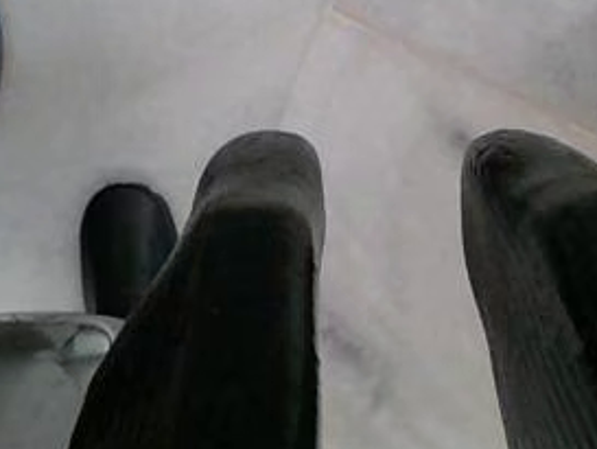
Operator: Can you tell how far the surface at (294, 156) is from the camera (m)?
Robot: 0.096
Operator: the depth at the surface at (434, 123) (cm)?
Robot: 65.3
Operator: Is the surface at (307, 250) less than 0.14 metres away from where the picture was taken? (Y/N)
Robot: Y
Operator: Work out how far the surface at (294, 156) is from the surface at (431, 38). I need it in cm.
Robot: 57.2
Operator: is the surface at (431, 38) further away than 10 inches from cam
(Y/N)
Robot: Y
